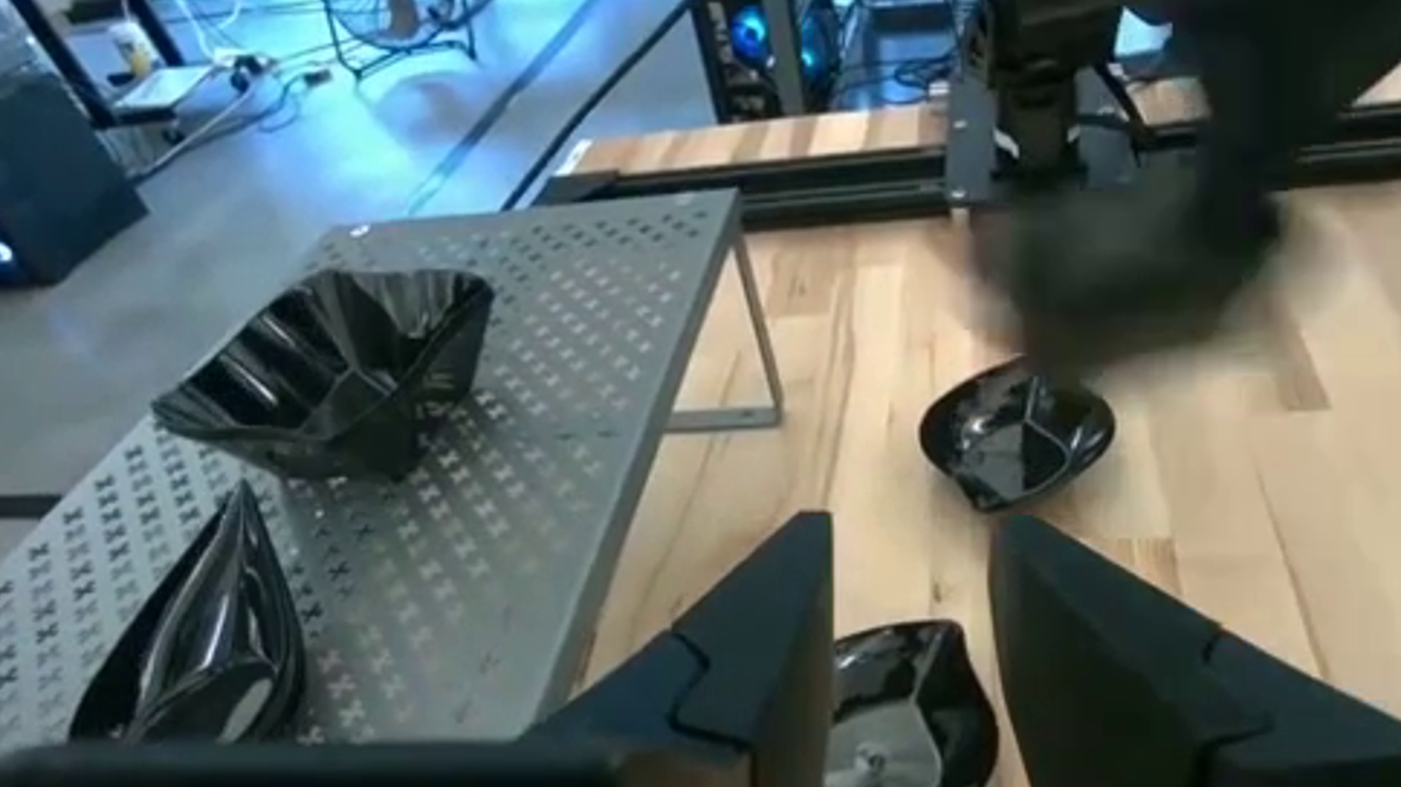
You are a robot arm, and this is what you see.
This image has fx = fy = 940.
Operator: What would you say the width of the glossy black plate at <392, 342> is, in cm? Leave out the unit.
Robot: 9.5
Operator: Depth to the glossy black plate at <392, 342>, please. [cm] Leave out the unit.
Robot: 36.1
